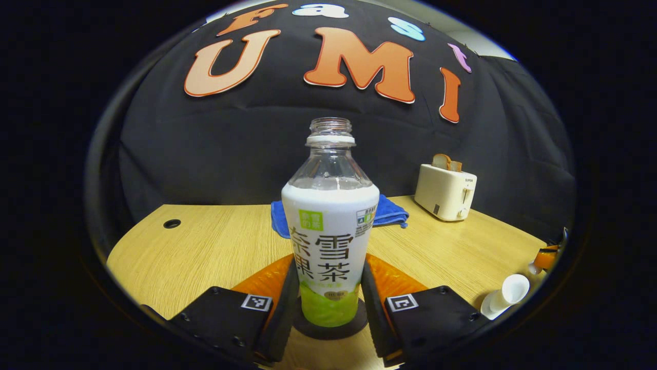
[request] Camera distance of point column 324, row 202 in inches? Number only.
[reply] 1.5
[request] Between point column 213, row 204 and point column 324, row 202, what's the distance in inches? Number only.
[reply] 6.8
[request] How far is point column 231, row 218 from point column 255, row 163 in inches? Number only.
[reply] 2.6
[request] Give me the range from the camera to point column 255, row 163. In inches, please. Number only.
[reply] 6.0
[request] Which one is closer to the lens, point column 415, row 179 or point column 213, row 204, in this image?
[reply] point column 213, row 204
